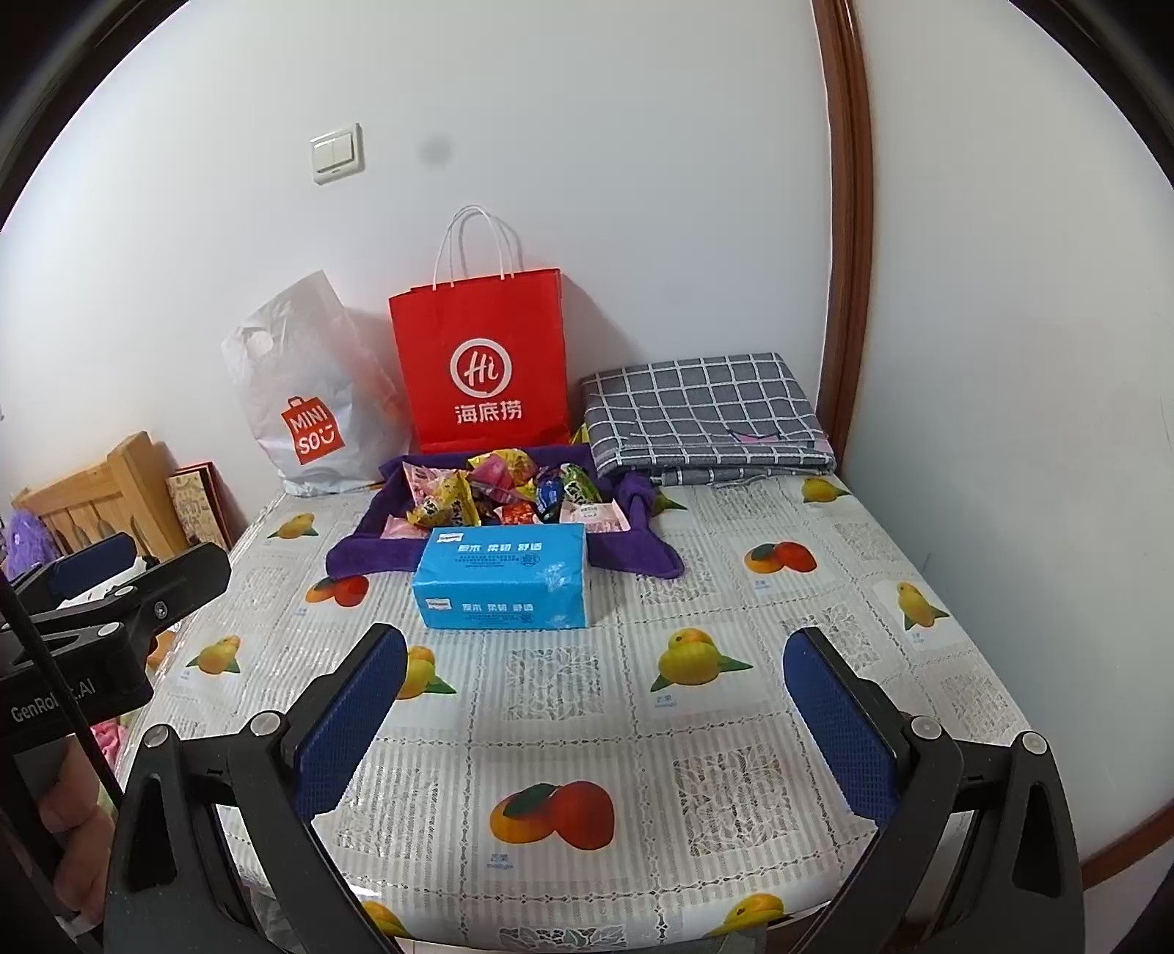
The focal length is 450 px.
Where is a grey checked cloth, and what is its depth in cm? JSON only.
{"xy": [731, 419], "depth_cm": 64.1}
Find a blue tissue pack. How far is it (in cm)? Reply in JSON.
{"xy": [478, 577], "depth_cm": 37.4}
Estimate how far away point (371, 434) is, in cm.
59.2
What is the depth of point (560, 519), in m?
0.51
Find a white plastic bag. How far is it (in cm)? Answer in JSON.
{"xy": [320, 405], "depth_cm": 53.7}
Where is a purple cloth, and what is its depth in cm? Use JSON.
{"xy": [637, 551], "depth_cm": 45.2}
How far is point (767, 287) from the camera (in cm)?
64.3
